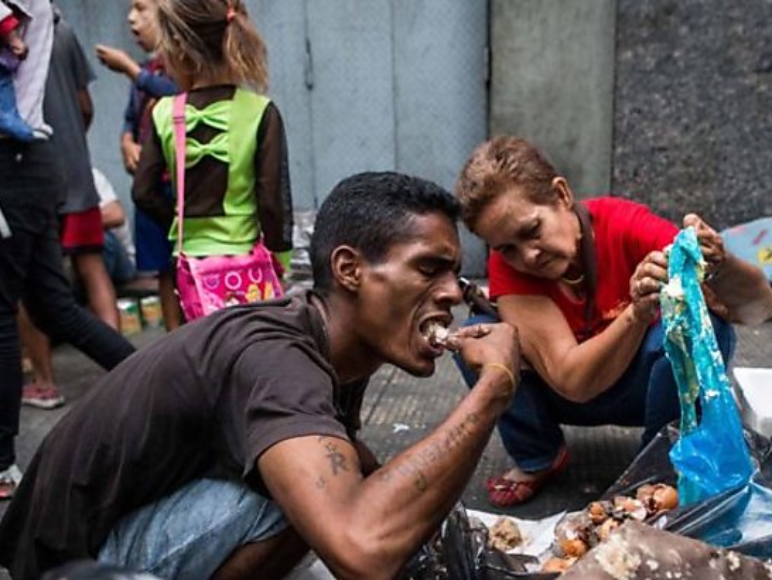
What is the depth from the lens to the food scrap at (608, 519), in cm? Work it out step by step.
Opposite edges: (543, 564), (677, 493)
Real size across the view ≈ 34.8 cm
Size in pixels = sqrt((677 - 543)^2 + (564 - 493)^2) = 152 px
Focal length ≈ 860 px
Distance = focal length * real size / size in pixels = 860 * 34.8 / 152 = 196.9 cm
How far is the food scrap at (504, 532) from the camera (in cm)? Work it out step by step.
Opposite edges: (489, 533), (521, 533)
Real size across the view ≈ 8.3 cm
Size in pixels = 521 - 489 = 32 px
Distance = focal length * real size / size in pixels = 860 * 8.3 / 32 = 223.1 cm
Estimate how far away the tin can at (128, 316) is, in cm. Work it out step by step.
Opposite edges: (127, 297), (132, 334)
Real size across the view ≈ 21.0 cm
Size in pixels = sqrt((132 - 127)^2 + (334 - 297)^2) = 37 px
Distance = focal length * real size / size in pixels = 860 * 21.0 / 37 = 488.1 cm
